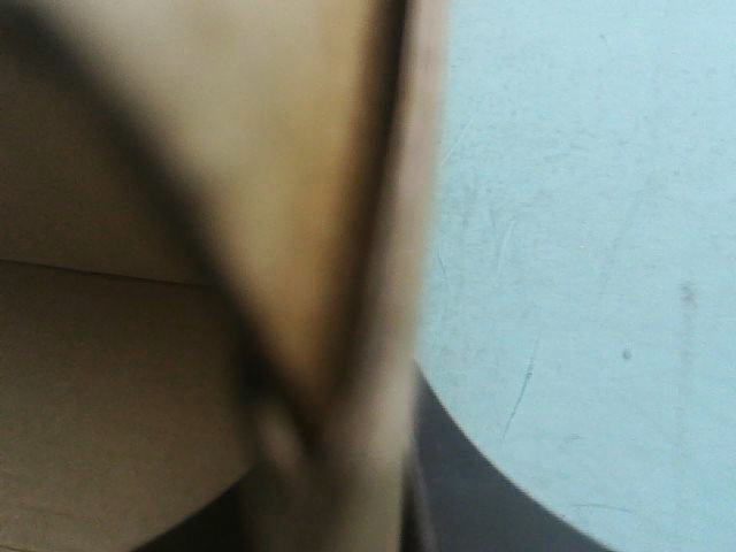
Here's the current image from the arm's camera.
**which of the surface at (635, 114) and the surface at (85, 294) does the camera see from farther away**
the surface at (635, 114)

**How far back from the lens is the surface at (501, 122)? [centimetres]**
around 27.0 cm

**Looking at this photo, what's the depth of the surface at (446, 390)? [centimetres]**
around 20.9 cm

**Looking at this photo, what's the depth of the surface at (587, 472)? [centimetres]**
around 19.4 cm

**If I drew a straight line from the surface at (501, 122) to the surface at (446, 390), how long would it be? [centimetres]**
around 13.2 cm

